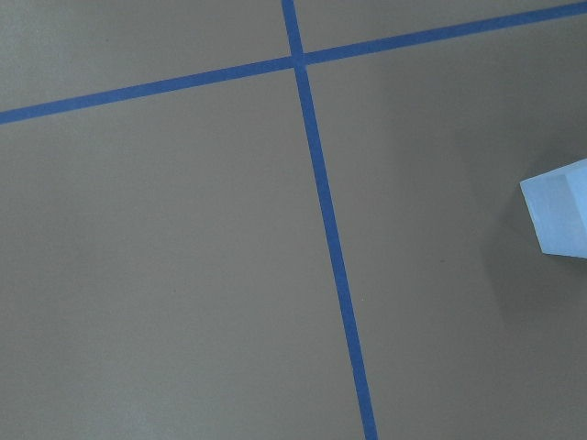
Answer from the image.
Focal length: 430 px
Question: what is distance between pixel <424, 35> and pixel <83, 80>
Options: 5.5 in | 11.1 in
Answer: 11.1 in

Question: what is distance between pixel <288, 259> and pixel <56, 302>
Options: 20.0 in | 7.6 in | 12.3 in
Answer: 7.6 in

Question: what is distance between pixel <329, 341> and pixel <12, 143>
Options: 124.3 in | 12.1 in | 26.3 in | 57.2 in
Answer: 12.1 in

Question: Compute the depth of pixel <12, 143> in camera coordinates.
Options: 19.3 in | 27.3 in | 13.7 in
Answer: 13.7 in

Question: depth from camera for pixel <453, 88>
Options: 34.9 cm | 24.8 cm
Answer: 34.9 cm

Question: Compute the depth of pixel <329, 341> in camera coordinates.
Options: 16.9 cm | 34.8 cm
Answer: 34.8 cm

